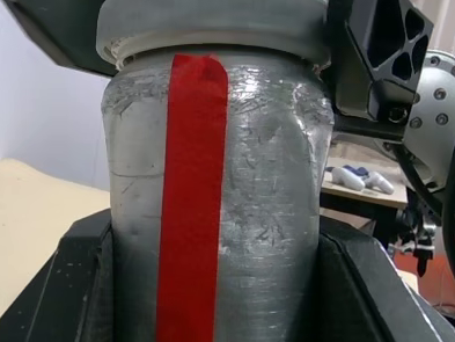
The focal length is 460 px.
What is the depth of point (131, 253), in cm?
7.8
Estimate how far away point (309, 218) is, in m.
0.078
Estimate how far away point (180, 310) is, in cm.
7.3
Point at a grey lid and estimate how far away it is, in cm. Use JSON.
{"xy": [206, 8], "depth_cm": 7.4}
